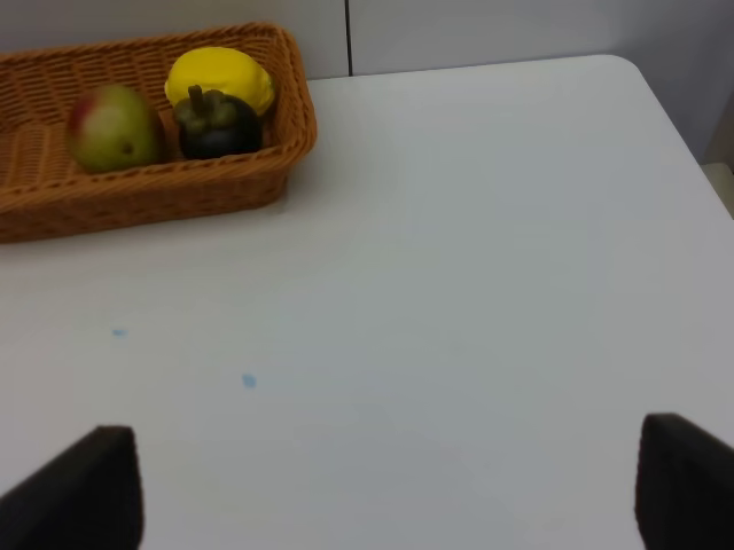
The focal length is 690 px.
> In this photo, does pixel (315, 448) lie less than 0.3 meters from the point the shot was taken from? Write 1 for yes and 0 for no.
0
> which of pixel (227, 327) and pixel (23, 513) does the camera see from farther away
Pixel (227, 327)
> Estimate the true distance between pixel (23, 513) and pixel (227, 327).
Roughly 0.382 meters
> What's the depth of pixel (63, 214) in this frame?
Roughly 0.507 meters
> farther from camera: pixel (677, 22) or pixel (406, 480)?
Pixel (677, 22)
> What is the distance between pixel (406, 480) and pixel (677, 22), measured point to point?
Roughly 0.521 meters
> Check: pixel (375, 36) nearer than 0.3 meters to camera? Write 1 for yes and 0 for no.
0
